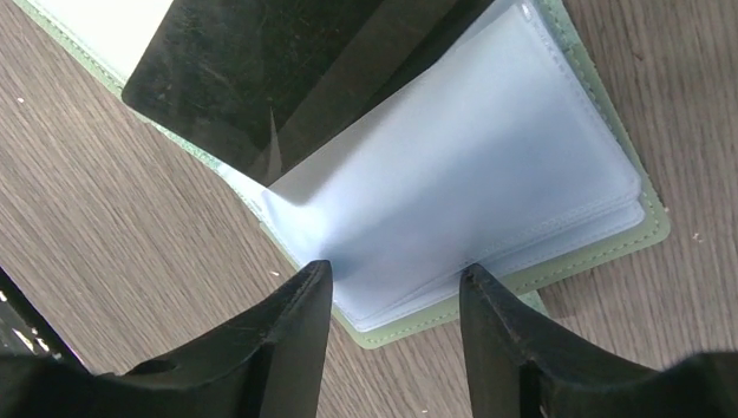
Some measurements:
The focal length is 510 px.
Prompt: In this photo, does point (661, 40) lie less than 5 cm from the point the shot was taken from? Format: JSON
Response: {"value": false}

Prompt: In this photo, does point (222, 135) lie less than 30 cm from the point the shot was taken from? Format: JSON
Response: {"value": true}

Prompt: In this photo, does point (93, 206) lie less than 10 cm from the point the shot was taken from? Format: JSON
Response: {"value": false}

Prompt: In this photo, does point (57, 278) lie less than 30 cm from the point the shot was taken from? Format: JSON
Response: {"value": true}

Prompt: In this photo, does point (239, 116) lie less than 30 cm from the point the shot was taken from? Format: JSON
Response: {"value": true}

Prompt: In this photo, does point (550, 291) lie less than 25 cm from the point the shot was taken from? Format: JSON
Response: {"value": true}

